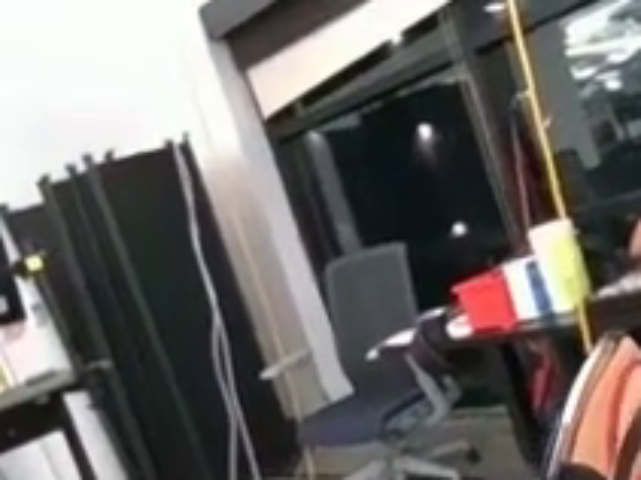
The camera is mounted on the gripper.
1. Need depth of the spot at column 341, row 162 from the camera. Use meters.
It's about 4.689 m away.
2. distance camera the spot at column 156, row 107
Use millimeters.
It's 4995 mm away.
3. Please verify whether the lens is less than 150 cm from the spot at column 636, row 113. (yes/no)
no
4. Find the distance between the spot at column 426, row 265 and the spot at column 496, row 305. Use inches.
Just about 78.7 in.
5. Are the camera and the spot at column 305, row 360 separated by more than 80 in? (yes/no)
yes
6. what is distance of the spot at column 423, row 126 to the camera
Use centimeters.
About 433.5 cm.
